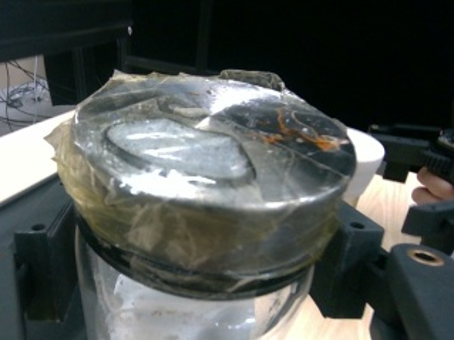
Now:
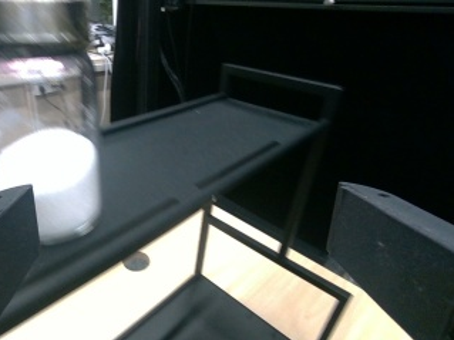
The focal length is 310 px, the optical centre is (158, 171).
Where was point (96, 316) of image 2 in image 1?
[29, 176]
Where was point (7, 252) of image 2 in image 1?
on the gripper
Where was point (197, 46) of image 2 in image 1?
out of view
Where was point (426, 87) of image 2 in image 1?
out of view
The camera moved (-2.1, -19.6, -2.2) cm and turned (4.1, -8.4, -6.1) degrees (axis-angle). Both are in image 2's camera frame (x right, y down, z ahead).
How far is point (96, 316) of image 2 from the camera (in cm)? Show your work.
Match in image 1: (29, 176)
Lens distortion: small
With the camera's turn undone = (29, 176) rotated by (-4.1, 8.4, 6.1) degrees = (78, 187)
Shift in y = 187 - 316 = -129 px
Pixels from centre = 187 - 171 = 16 px
Depth = (focal length * move down - pixels from centre * move ahead) / shift = (310 * (-19.6) - 16 * (-2.2)) / (-129) = (-6076 - (-35.2)) / (-129) = -6040.8 / (-129) = 46.8 cm
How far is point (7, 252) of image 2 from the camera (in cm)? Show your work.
Match in image 1: it moves with the camera, so can't triangulate
Estimated depth: about 7.5 cm
